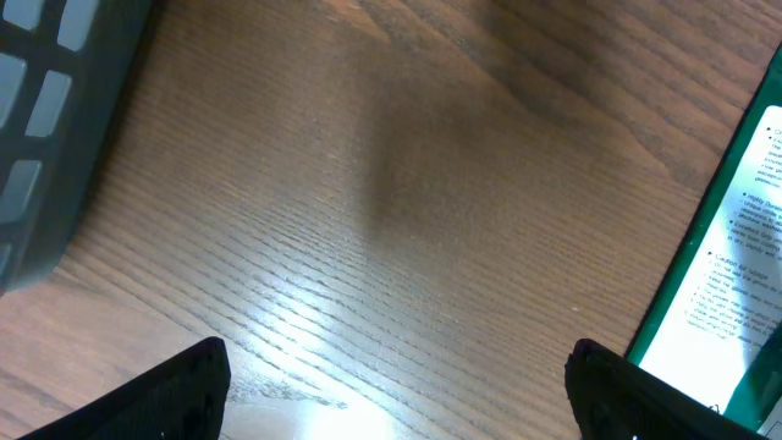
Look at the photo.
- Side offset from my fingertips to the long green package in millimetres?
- right 157 mm
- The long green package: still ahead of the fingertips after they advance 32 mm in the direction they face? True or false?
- true
